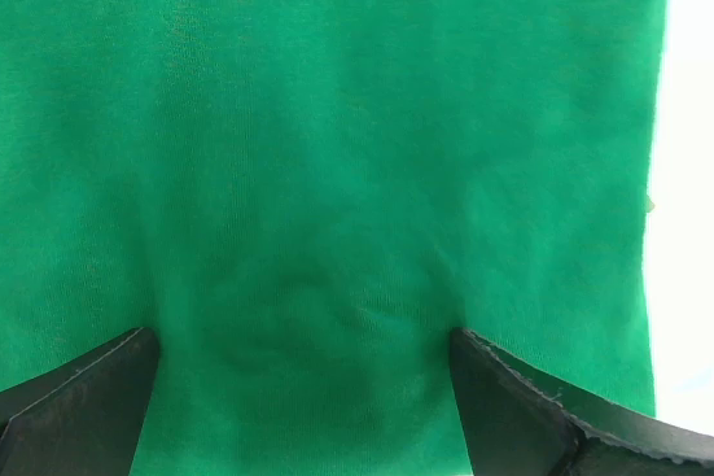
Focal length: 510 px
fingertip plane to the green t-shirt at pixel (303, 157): 28 millimeters
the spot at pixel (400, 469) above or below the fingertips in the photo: below
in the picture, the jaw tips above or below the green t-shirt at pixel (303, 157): below
